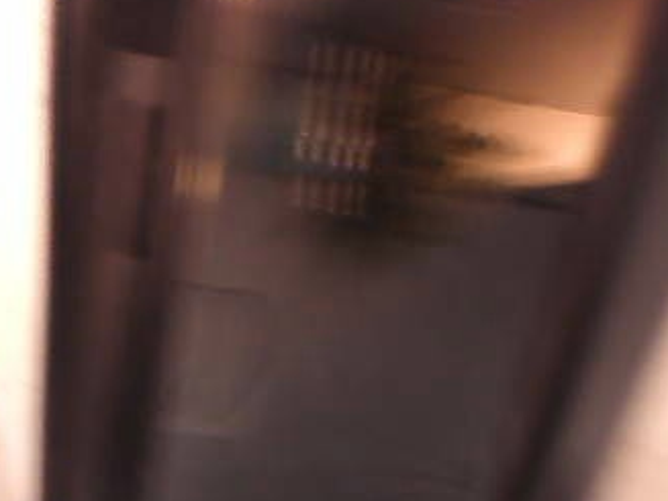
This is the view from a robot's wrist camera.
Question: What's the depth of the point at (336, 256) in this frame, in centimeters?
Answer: About 9.9 centimeters.

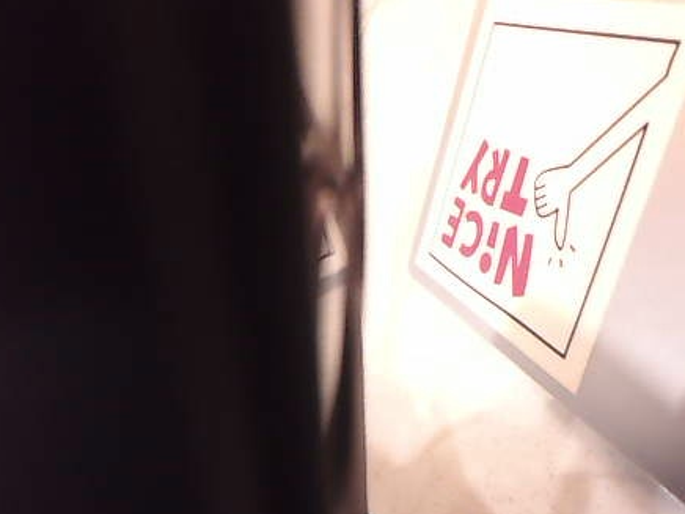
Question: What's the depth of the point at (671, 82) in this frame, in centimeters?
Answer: About 15.1 centimeters.

